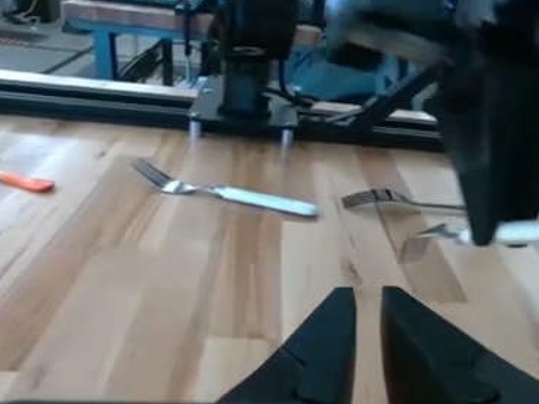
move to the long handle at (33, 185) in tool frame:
0.263 metres to the left / 0.049 metres down / 0.294 metres forward
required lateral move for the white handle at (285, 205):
left
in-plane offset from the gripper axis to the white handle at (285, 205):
0.050 metres to the left / 0.072 metres down
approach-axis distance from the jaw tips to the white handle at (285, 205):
0.309 metres
